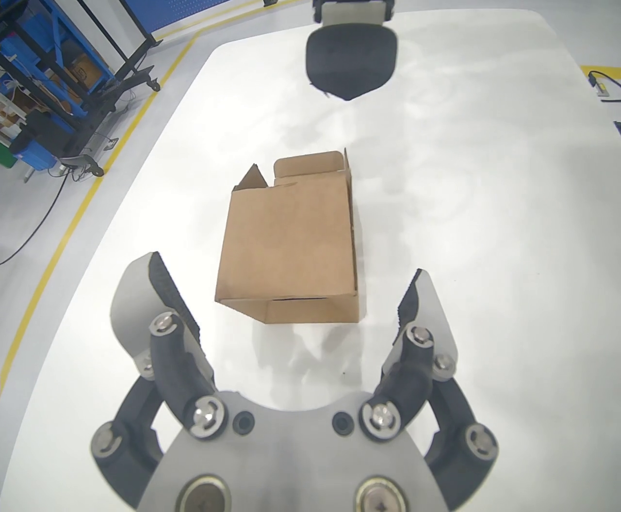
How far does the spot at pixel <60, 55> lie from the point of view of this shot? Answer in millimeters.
approximately 1621 mm
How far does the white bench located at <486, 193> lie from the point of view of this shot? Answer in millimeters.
approximately 205 mm
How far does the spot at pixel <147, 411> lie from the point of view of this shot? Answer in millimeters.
approximately 75 mm
